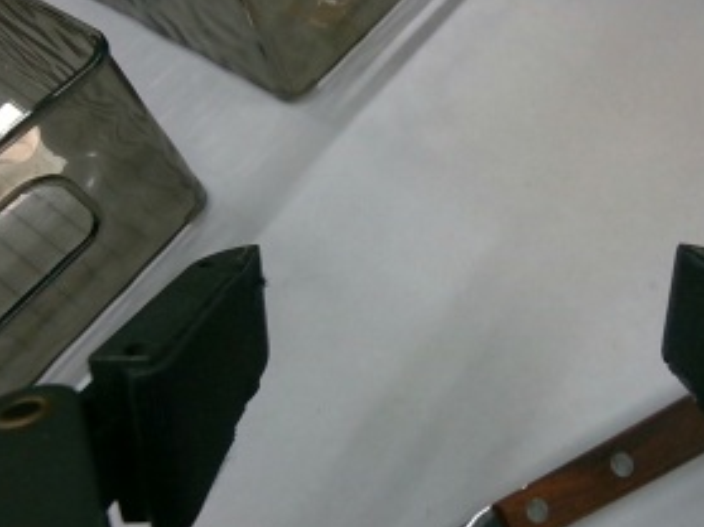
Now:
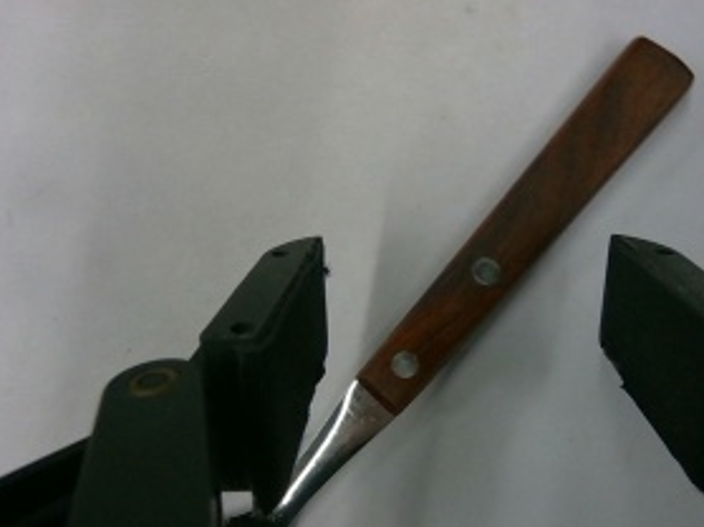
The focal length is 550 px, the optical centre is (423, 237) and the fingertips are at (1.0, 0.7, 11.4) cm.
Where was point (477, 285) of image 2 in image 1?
[612, 473]
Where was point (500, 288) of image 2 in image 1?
[631, 483]
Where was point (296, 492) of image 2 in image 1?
out of view
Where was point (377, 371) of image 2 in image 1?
[512, 503]
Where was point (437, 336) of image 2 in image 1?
[571, 498]
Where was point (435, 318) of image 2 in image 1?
[571, 483]
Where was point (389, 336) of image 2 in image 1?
[531, 483]
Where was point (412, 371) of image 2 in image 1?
[542, 519]
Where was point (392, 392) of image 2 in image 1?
out of view
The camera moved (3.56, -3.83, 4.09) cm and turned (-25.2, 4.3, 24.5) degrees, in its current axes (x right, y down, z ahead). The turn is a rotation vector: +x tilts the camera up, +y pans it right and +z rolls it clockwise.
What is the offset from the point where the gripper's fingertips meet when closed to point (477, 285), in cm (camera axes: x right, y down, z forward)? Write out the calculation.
Match in image 1: (612, 473)
Lens distortion: small
Corrected for the turn = (612, 473) rotated by (25.2, -4.3, -24.5) degrees = (584, 141)
Parallax in y = 141 - 285 = -144 px
Pixels from centre = 141 - 237 = -96 px
Depth = (focal length * move down - pixels from centre * move ahead) / parallax = (550 * (-3.83) - (-96) * 4.09) / (-144) = (-2106.5 - (-392.64)) / (-144) = -1713.86 / (-144) = 11.9 cm
Right of the camera = (x - centre x) * depth / focal length = (477 - 423) * 11.9 / 550 = 1.2 cm
Down from the camera = (y - centre y) * depth / focal length = (285 - 237) * 11.9 / 550 = 1.0 cm
From the fingertips = (right, down, depth) - fingertips = (1.2, 1.0, 11.9) - (1.0, 0.7, 11.4) = (0.2, 0.3, 0.5) cm
Would the fingertips close on that exact spot? yes
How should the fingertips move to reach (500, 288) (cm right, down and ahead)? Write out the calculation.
Match in image 1: (631, 483)
Lens distortion: small
Corrected for the turn = (631, 483) rotated by (25.2, -4.3, -24.5) degrees = (602, 142)
Parallax in y = 142 - 288 = -146 px
Pixels from centre = 142 - 237 = -95 px
Depth = (focal length * move down - pixels from centre * move ahead) / parallax = (550 * (-3.83) - (-95) * 4.09) / (-146) = (-2106.5 - (-388.55)) / (-146) = -1717.95 / (-146) = 11.8 cm
Right of the camera = (x - centre x) * depth / focal length = (500 - 423) * 11.8 / 550 = 1.7 cm
Down from the camera = (y - centre y) * depth / focal length = (288 - 237) * 11.8 / 550 = 1.1 cm
From the fingertips = (right, down, depth) - fingertips = (1.7, 1.1, 11.8) - (1.0, 0.7, 11.4) = (0.7, 0.4, 0.4) cm
Would the fingertips close on that exact spot? yes
